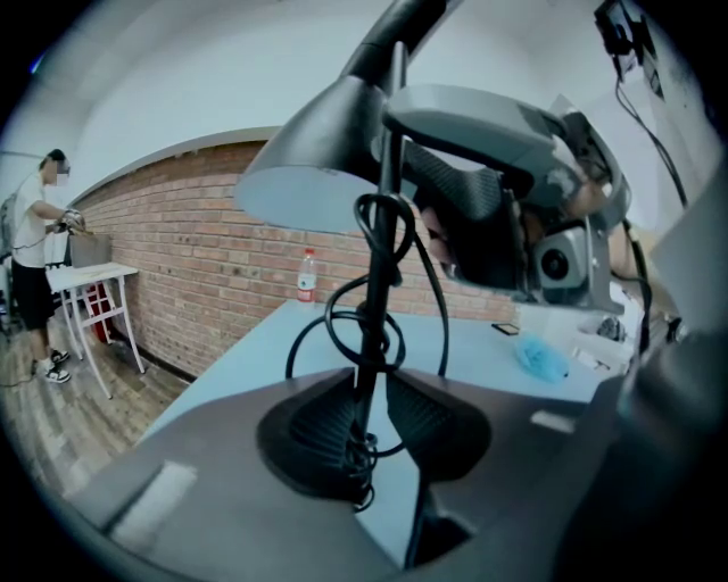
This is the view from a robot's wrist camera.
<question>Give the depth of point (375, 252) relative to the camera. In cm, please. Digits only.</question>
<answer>9.5</answer>
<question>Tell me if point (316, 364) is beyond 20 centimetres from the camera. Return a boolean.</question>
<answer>true</answer>
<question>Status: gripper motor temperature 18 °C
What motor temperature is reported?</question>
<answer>18 °C</answer>
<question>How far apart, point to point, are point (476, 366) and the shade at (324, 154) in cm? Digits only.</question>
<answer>54.0</answer>
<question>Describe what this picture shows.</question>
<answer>A fisheye view from a gripper shows a black desk lamp with a tangled cable over a light blue table, with a brick wall behind and a person standing at a small white table on the left.</answer>
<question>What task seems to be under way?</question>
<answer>Gripping or handling a desk lamp</answer>
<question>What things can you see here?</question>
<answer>A desk lamp, a black cable, a red-capped bottle, a light blue table, a blue crumpled item, a brick wall, a small white table, a person and parts of a gripper.</answer>
